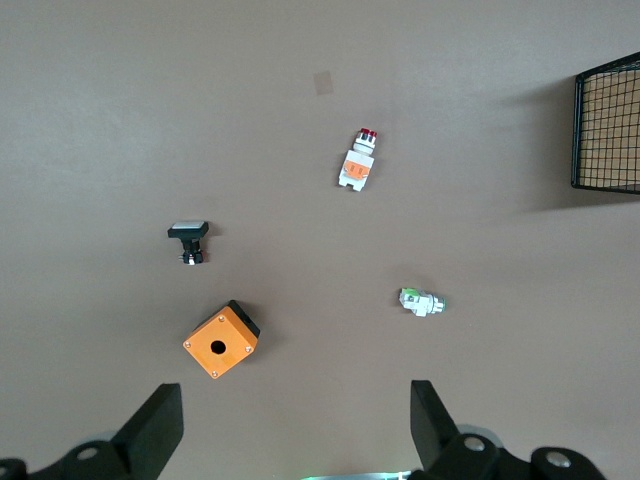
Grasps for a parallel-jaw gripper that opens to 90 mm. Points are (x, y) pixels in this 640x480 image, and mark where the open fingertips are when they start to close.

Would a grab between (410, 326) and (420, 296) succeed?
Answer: No

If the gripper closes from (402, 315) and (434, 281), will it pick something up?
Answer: Yes

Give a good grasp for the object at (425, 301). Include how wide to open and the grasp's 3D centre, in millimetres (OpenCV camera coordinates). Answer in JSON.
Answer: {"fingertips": [[399, 314], [439, 282]], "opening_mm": 77, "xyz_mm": [147, 83, 590]}

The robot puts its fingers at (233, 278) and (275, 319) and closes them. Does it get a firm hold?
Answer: No

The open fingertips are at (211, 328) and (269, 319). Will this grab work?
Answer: No

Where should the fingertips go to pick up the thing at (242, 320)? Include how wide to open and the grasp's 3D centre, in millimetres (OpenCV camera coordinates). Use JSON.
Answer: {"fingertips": [[219, 303], [261, 343]], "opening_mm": 87, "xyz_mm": [-122, 118, 572]}

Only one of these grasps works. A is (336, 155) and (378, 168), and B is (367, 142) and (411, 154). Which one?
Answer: A

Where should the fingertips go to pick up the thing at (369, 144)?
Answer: [[338, 153], [377, 166]]

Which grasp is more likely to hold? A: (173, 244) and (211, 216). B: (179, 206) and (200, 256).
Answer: A

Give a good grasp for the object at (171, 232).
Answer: [[163, 225], [216, 239]]

